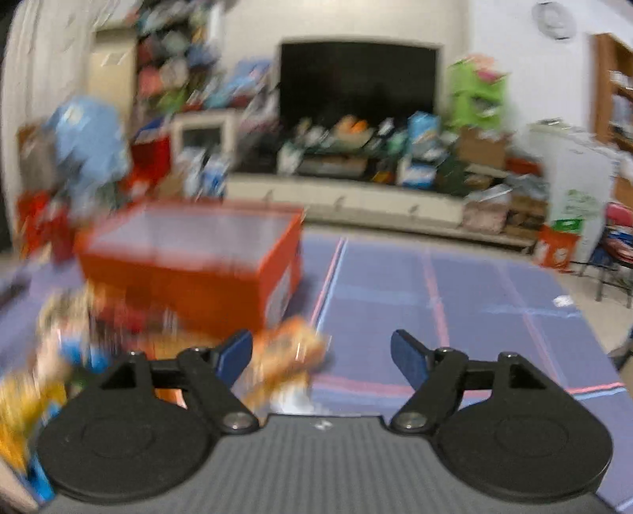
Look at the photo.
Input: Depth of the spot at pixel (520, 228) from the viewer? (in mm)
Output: I'd estimate 1423 millimetres.
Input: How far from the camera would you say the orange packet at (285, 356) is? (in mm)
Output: About 247 millimetres from the camera.
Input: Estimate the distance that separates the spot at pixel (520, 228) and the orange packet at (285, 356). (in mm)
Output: I'd say 1669 millimetres.
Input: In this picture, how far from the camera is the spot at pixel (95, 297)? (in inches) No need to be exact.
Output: Roughly 11 inches.
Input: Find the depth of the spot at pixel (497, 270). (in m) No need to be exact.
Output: Roughly 0.48 metres from the viewpoint.
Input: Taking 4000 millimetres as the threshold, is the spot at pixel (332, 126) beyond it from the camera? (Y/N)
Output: N
